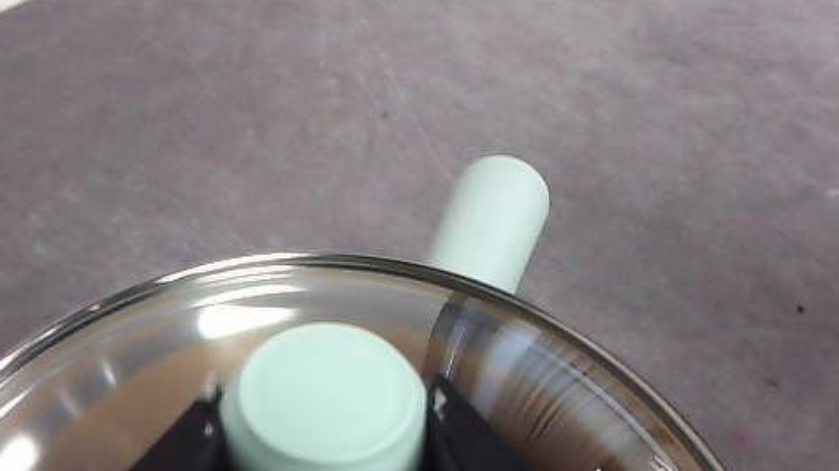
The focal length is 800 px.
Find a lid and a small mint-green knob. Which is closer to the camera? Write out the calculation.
Lid: at (34, 443), depth ≈ 16.3 cm
Small mint-green knob: at (322, 410), depth ≈ 10.6 cm
Depths: 10.6 < 16.3
Closer to the camera: small mint-green knob
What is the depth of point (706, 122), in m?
0.497
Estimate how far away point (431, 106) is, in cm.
50.4
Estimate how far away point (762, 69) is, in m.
0.542
